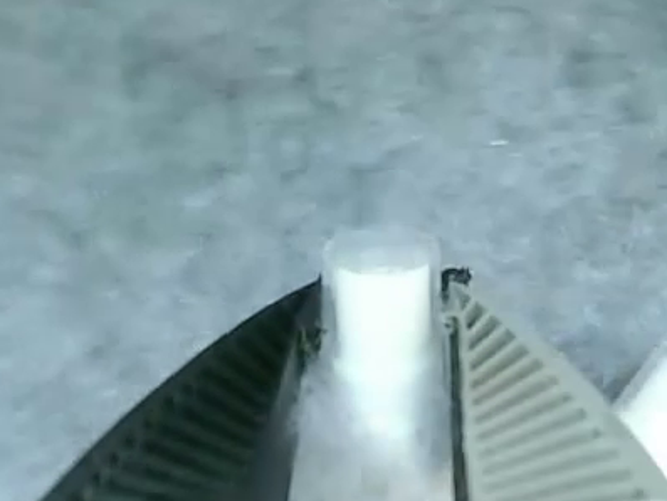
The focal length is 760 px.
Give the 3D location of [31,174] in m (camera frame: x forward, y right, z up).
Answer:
(0.162, -0.064, 0.016)

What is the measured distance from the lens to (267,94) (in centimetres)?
14.6

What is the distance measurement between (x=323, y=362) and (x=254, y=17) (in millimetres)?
65

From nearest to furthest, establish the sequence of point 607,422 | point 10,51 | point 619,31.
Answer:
point 607,422 < point 619,31 < point 10,51

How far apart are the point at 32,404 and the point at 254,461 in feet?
0.333

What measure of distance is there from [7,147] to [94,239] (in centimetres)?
2.6

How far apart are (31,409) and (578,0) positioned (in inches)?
5.76

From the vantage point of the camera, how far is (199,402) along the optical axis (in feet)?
0.345

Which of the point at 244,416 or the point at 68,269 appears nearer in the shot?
the point at 244,416

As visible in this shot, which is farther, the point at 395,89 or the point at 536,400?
the point at 395,89

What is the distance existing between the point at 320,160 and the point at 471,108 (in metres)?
0.031

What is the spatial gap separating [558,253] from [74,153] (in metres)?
0.100

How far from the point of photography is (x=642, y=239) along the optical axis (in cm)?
13.9

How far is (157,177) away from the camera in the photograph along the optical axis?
15.6cm

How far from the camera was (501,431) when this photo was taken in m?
0.095

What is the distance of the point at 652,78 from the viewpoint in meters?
0.130

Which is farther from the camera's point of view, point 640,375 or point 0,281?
point 0,281

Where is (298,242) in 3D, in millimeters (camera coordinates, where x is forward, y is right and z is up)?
(154, -7, 2)

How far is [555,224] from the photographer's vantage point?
14.2cm

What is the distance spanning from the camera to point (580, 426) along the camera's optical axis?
94 mm

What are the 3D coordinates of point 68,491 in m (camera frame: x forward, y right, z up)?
(0.088, -0.029, -0.027)

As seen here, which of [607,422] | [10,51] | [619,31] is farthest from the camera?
[10,51]

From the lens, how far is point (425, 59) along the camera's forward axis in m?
0.137
